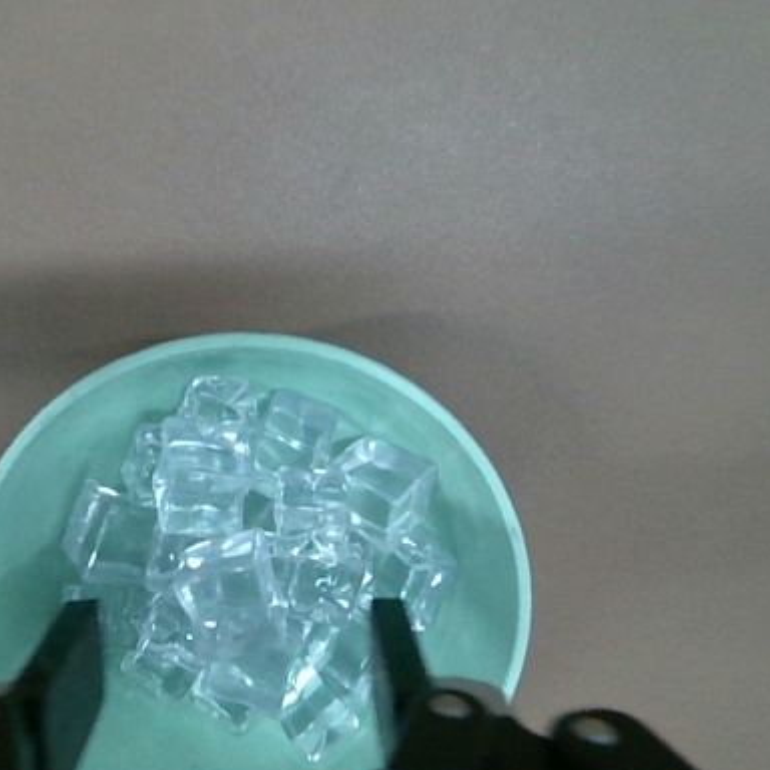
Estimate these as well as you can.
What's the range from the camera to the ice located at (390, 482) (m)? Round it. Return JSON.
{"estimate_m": 0.21}
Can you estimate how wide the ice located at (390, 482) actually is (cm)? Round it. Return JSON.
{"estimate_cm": 2}
